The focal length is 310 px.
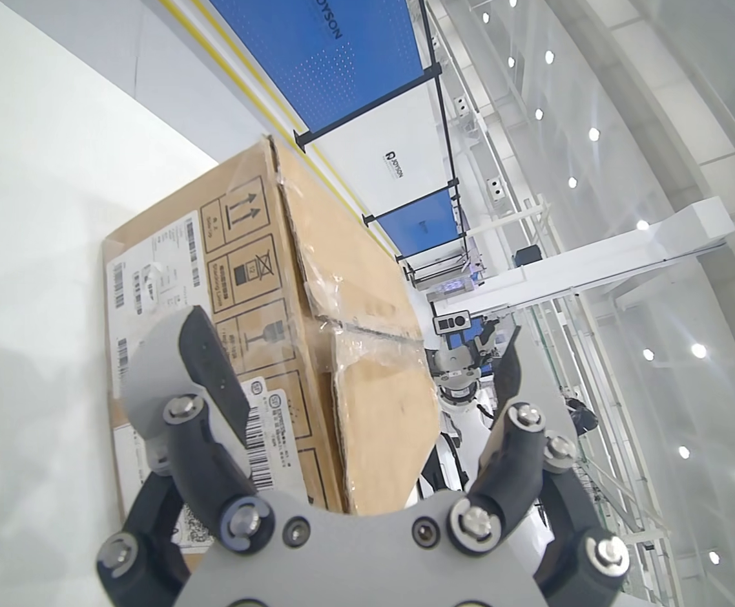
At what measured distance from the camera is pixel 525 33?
19.185 feet

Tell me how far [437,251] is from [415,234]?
0.746 meters

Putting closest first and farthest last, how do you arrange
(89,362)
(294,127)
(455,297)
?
(89,362)
(294,127)
(455,297)

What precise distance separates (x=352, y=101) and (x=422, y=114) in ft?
1.912

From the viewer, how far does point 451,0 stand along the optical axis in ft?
18.937

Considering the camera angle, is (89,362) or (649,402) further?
(649,402)

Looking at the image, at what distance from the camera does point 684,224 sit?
419.9cm

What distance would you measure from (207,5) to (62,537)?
2.244m

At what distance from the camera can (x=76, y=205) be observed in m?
0.217

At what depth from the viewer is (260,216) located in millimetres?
162

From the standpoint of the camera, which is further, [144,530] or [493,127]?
[493,127]

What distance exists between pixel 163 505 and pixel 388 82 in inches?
102.70

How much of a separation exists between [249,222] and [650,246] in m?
6.412

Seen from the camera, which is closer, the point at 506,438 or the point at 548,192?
the point at 506,438

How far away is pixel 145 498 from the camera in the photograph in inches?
2.90

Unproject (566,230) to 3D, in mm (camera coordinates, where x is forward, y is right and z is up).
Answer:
(6148, 3958, 1452)

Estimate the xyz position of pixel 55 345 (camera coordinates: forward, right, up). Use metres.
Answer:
(0.181, -0.197, -0.026)

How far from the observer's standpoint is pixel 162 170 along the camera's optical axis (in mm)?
305

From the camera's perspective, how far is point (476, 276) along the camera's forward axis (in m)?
5.980

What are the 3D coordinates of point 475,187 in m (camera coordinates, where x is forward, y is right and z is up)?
(6.245, 2.146, 2.321)

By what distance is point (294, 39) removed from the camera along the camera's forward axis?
1.765 m

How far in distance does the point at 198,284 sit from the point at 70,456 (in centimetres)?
13.3

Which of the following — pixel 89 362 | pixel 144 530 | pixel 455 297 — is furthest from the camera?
pixel 455 297
